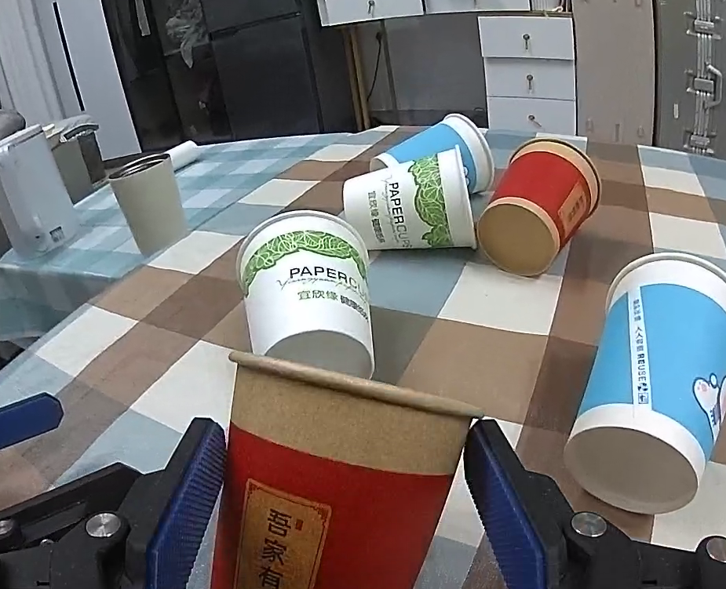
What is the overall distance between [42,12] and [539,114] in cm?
306.3

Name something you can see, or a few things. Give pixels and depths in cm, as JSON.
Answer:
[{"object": "red paper cup", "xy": [334, 543], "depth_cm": 9.0}]

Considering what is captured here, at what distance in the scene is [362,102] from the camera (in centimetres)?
216.3

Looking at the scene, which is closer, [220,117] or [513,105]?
[513,105]

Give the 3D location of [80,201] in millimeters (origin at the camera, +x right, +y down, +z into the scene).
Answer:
(-673, -228, 996)

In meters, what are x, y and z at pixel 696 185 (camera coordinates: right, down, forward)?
(0.341, -0.113, 0.396)

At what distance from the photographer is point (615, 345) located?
0.163 meters

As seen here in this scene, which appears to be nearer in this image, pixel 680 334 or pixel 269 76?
pixel 680 334

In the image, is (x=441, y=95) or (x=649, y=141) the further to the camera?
(x=441, y=95)

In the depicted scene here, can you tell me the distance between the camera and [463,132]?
1.226 ft

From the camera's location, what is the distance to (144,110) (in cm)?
253.4

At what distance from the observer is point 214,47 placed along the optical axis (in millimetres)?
1973

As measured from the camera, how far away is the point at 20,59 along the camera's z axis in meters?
2.238

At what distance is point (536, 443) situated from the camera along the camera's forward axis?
0.626 ft

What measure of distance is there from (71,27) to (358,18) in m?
1.973

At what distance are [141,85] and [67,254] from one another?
2.211 meters

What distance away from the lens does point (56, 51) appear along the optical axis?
2.382 metres

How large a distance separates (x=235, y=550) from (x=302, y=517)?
0.071 ft
